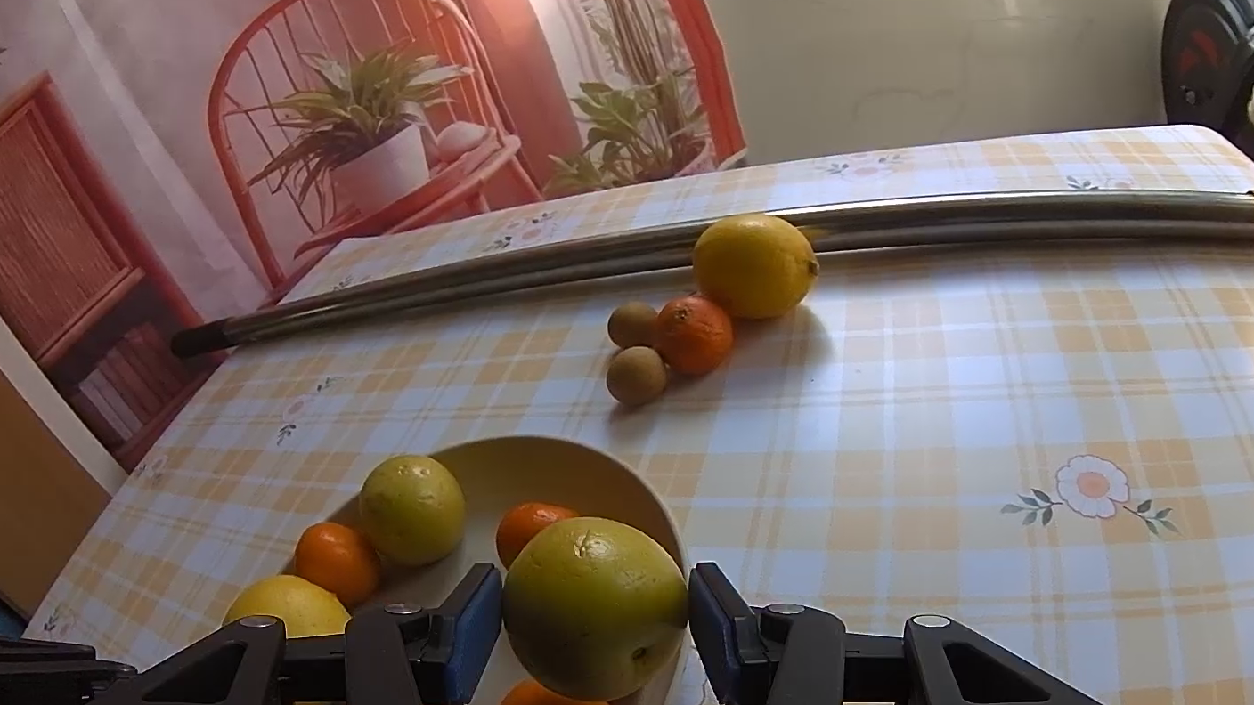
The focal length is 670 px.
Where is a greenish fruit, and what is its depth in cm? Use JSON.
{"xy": [596, 608], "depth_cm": 12.7}
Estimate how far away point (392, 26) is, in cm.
75.2
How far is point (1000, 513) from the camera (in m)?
0.207
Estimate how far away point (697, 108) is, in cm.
113.2
